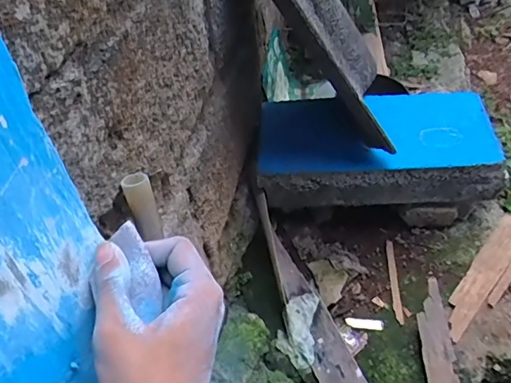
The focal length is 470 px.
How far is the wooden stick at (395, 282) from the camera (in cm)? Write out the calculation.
Opposite edges: (387, 240), (400, 324)
Actual span ≈ 14.2 cm
Span in pixels = √((400 - 387)² + (324 - 240)²) = 85 px
Depth = focal length × actual span / span in pixels = 470 × 14.2 / 85 = 78.5 cm
